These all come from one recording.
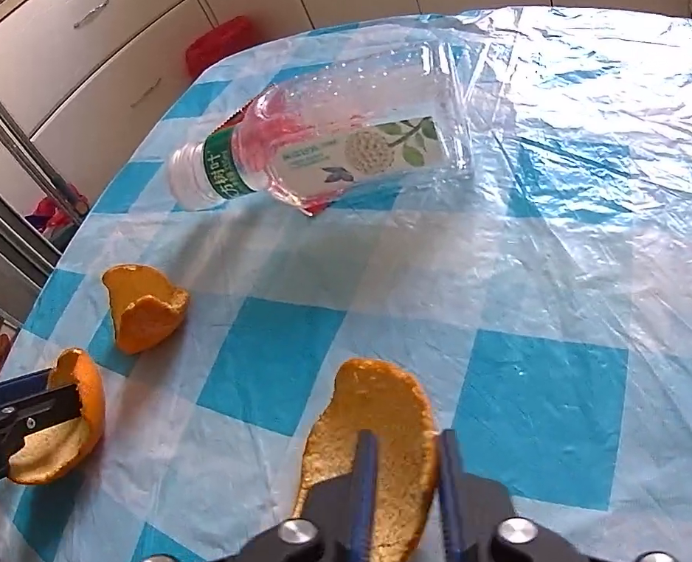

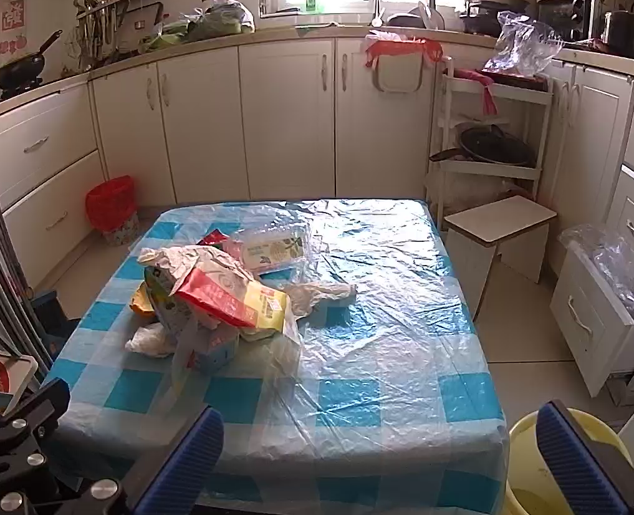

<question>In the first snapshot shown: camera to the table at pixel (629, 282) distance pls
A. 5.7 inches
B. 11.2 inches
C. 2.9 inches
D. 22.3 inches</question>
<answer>A</answer>
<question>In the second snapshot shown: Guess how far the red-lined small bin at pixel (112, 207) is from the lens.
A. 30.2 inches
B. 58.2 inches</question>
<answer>B</answer>
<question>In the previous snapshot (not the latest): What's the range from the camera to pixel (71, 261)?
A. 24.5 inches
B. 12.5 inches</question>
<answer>B</answer>
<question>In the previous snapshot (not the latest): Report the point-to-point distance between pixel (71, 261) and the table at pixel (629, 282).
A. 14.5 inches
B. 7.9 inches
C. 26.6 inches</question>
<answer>A</answer>
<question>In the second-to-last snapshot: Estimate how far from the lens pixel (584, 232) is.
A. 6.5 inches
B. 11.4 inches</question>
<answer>A</answer>
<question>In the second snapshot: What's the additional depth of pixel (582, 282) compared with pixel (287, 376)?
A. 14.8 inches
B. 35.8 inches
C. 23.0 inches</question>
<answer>A</answer>
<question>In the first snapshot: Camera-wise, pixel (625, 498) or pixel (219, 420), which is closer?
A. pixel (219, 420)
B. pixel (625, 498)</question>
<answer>B</answer>
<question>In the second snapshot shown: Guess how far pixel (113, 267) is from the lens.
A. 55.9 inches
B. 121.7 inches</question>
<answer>A</answer>
